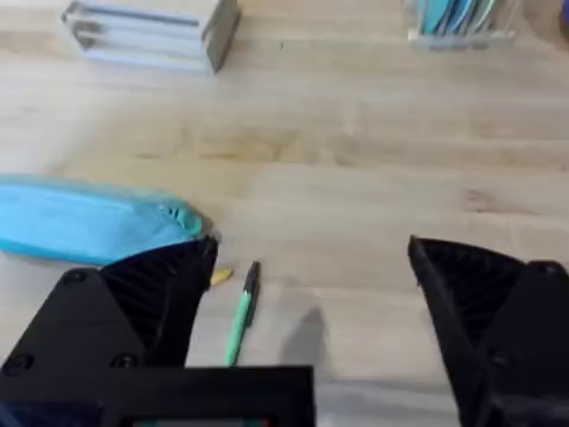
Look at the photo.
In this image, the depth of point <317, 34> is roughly five hundred fifty-five millimetres.
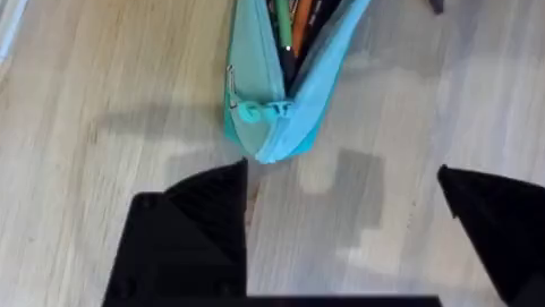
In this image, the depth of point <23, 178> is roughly three hundred thirty-nine millimetres.
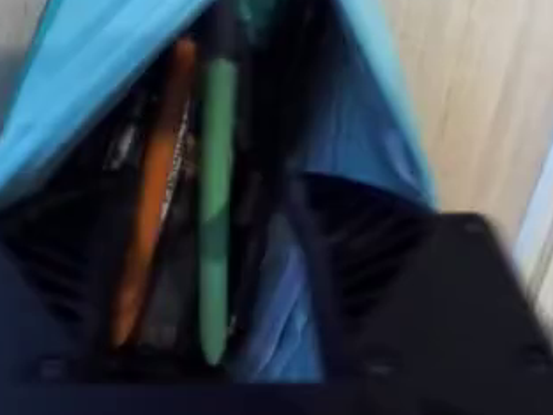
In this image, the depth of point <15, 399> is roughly one hundred two millimetres.
